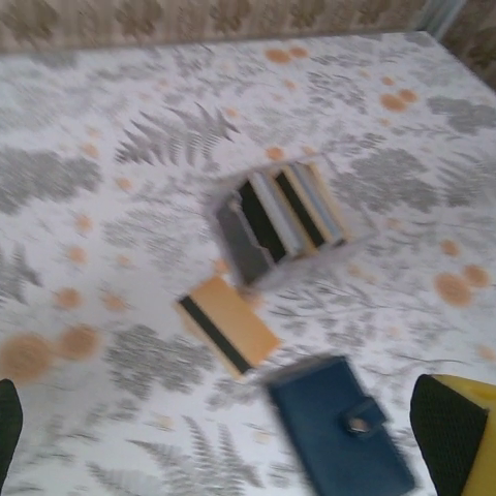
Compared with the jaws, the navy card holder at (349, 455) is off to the right.
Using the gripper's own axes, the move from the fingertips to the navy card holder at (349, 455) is 10.2 cm to the right, 19.0 cm down and 12.7 cm forward.
